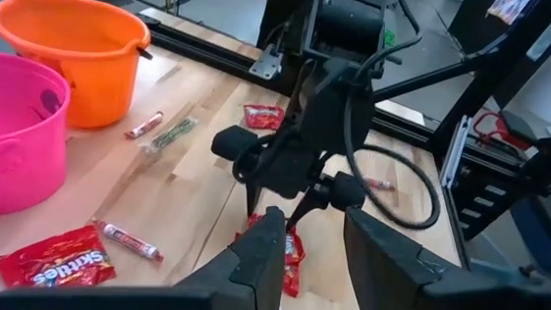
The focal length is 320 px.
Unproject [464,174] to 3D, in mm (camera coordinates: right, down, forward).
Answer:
(435, 44, 712)

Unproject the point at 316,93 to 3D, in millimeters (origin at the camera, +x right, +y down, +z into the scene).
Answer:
(33, -49, 253)

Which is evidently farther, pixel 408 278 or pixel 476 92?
pixel 476 92

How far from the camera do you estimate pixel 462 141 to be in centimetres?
63.7

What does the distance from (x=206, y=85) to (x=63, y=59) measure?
11.71 inches

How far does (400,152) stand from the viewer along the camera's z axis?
2.174 ft

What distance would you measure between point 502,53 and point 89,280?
0.704m

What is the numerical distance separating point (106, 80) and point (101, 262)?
22.4 cm

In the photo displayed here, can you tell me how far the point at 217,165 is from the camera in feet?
1.584

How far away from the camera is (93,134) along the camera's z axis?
1.502 ft

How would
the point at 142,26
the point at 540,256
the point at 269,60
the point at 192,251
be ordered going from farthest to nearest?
1. the point at 540,256
2. the point at 269,60
3. the point at 142,26
4. the point at 192,251

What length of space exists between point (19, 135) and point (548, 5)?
0.732 meters

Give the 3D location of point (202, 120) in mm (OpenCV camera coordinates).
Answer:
(-125, -60, 555)

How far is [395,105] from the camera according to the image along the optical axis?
2.685ft

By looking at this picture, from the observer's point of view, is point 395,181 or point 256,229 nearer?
point 256,229

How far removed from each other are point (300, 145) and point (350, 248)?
0.206 metres

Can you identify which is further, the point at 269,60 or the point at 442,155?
the point at 269,60

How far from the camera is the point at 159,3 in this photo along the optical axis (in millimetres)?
2997

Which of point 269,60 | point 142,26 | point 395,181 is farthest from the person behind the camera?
point 269,60

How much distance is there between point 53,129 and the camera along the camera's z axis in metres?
0.313

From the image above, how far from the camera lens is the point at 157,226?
379 mm

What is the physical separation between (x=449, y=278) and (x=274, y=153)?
25.3cm

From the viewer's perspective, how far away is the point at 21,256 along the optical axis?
30.9 centimetres
